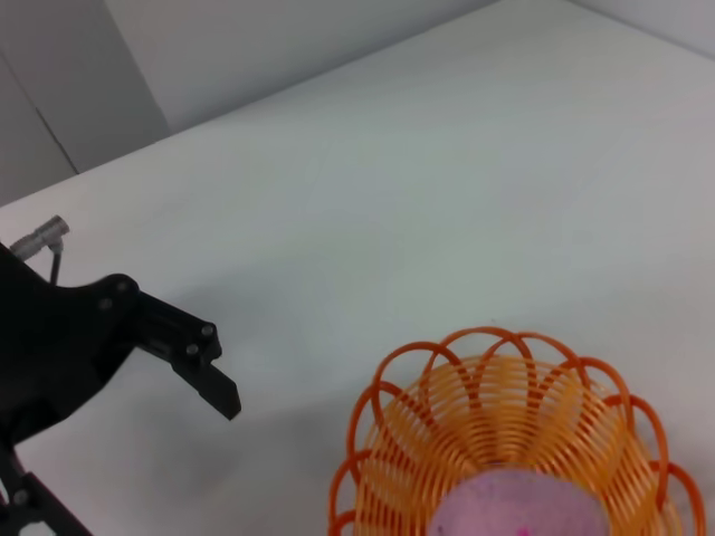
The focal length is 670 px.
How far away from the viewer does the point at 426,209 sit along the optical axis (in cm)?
46.5

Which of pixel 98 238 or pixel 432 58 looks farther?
pixel 432 58

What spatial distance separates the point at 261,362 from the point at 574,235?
0.20 metres

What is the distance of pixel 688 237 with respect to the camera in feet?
1.24

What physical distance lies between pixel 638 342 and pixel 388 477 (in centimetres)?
14.3

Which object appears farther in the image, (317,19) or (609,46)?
(317,19)

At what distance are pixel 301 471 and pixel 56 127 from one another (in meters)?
0.85

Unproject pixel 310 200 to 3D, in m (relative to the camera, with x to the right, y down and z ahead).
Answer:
(-0.042, -0.053, 0.515)

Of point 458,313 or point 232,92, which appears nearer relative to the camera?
point 458,313

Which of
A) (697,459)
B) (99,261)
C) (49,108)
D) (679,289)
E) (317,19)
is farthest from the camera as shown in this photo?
(49,108)

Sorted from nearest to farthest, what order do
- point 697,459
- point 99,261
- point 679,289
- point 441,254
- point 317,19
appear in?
1. point 697,459
2. point 679,289
3. point 441,254
4. point 99,261
5. point 317,19

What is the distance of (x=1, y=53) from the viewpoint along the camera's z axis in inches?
36.33

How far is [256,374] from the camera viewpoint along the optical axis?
0.38 meters

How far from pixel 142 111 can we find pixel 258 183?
0.55 metres

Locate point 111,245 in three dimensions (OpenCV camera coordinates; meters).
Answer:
(-0.202, -0.020, 0.542)

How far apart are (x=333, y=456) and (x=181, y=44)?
47.1cm

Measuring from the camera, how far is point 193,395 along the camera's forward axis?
0.38 m

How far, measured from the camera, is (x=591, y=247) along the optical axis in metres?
0.39

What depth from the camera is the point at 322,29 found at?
0.68 m

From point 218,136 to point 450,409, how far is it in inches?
17.07

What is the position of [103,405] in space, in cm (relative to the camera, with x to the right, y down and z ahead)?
(-15.3, 7.9, 39.8)

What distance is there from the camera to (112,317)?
26.6 cm

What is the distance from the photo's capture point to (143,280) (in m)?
0.49
